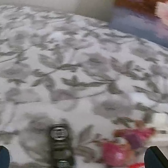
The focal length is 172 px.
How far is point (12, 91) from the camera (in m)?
0.31
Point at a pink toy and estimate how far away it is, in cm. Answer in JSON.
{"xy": [113, 151], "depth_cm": 21.1}
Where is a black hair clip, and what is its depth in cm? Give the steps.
Location: (61, 148)
Edges: (50, 149), (72, 147)
Size in the image = √((72 - 50)² + (149 - 147)²) = 22 px
True size ≈ 3.0 cm
Distance from the camera = focal length · true size / size in the image = 172 · 3.0 / 22 = 23.5 cm
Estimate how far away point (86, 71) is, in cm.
34.3
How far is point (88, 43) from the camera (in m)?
0.40
